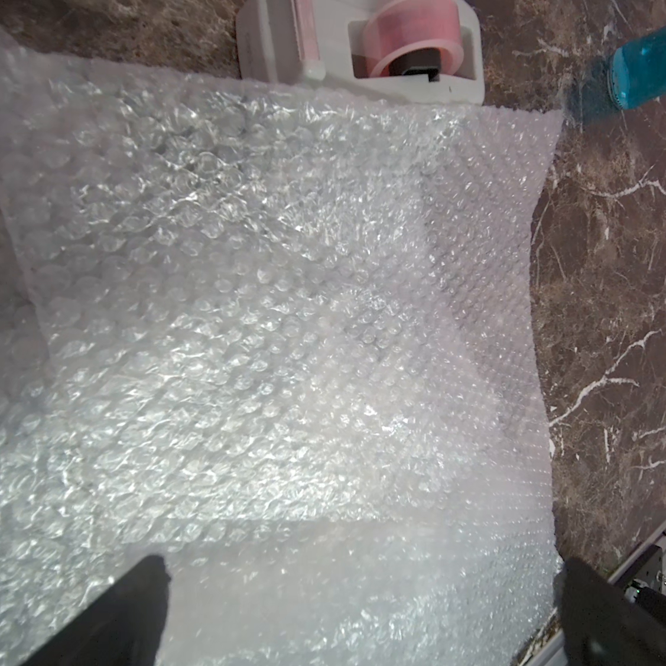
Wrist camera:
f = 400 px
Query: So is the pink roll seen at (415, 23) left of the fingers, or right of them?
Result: right
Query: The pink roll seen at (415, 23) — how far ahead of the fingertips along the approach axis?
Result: 5.7 in
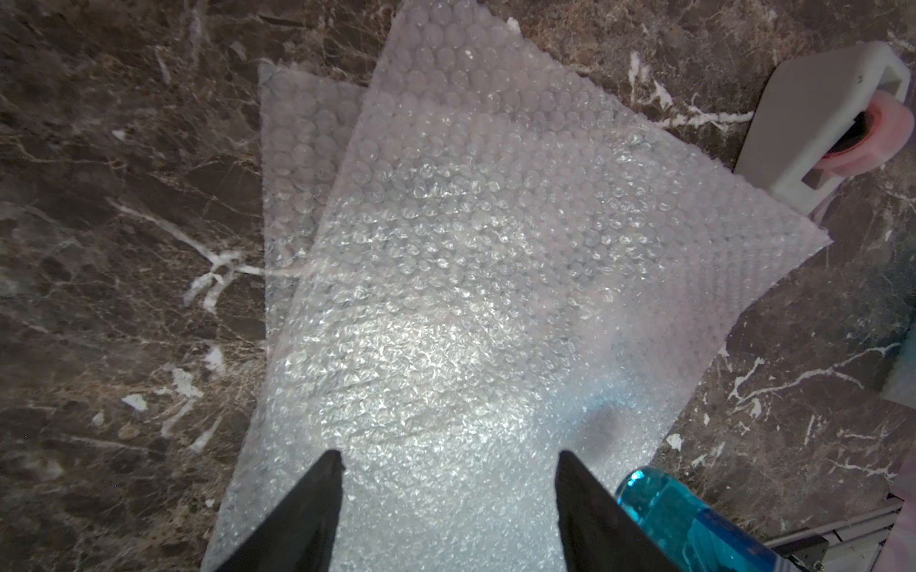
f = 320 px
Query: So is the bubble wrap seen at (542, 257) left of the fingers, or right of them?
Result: right
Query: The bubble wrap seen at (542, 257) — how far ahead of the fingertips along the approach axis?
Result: 5.0 in
